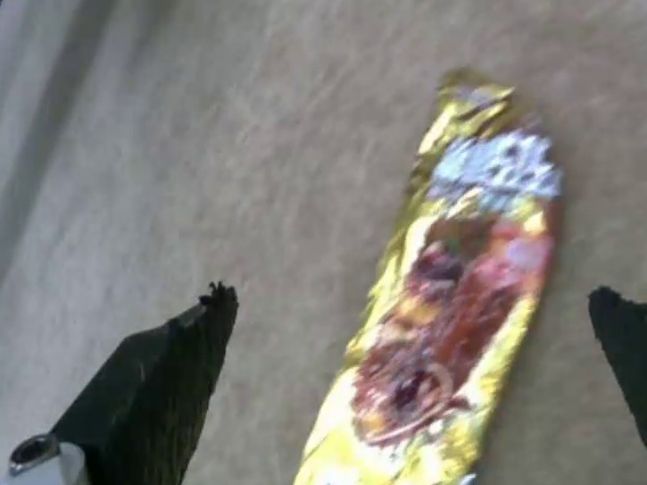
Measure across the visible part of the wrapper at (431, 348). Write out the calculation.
Actual span ≈ 7.0 cm
Opposite edges: (362, 322), (506, 377)
Span in the image = √((506 − 362)² + (377 − 322)²) = 154 px
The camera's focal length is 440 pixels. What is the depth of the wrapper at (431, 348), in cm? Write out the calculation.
Distance = focal length × actual span ÷ span in the image = 440 × 7.0 ÷ 154 = 20.0 cm
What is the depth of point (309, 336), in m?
0.25
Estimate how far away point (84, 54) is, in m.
0.43
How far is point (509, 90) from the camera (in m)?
0.21
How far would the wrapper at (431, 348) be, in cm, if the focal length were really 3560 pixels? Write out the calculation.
Distance = focal length × actual span ÷ span in the image = 3560 × 7.0 ÷ 154 = 161.8 cm
